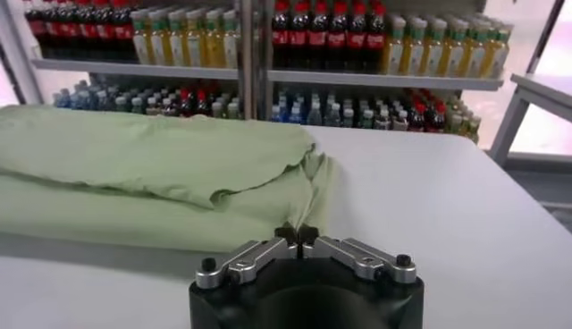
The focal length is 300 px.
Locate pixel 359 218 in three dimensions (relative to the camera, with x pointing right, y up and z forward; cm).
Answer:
(7.2, -5.2, 30.3)

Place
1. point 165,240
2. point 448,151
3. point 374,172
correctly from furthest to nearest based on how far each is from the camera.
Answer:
point 448,151 > point 374,172 > point 165,240

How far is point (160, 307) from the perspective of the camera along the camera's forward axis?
0.21 m

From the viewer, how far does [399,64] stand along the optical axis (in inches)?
43.24

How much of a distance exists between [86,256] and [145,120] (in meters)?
0.30

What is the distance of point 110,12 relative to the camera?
1105mm

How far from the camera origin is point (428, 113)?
1169 millimetres

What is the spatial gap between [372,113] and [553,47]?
1162 mm

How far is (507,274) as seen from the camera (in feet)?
0.81

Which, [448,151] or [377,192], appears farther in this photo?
[448,151]

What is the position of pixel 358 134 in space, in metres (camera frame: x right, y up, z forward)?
(0.112, 0.054, 0.479)

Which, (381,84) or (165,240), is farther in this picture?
(381,84)

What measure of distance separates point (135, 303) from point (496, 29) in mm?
1288

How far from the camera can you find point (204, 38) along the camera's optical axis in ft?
3.69

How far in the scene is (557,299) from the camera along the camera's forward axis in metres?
0.23

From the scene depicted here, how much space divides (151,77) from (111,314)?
144.4 centimetres

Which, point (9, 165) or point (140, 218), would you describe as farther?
point (9, 165)

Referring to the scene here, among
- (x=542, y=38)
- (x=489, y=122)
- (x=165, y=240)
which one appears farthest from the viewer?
(x=489, y=122)

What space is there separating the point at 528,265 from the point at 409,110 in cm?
103.7

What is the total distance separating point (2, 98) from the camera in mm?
2004

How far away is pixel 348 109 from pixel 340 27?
312 mm

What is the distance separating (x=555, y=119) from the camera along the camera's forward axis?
1690 mm

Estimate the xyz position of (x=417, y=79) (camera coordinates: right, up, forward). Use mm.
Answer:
(471, 326, 1084)
